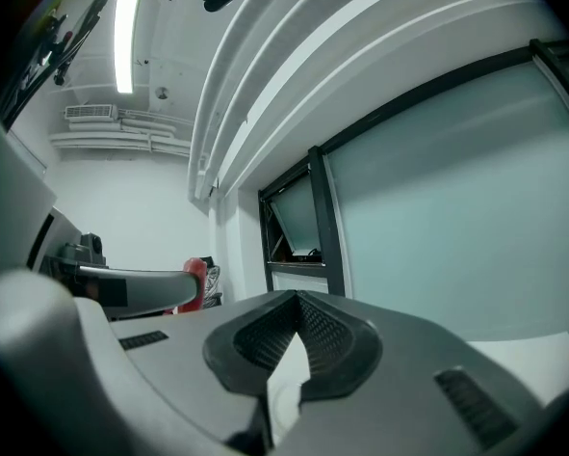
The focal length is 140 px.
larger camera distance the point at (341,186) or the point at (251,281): the point at (251,281)
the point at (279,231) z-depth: 1.76 metres
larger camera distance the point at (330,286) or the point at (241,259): the point at (241,259)
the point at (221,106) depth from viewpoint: 1.71 metres
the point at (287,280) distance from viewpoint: 1.44 metres
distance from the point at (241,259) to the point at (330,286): 0.97 metres
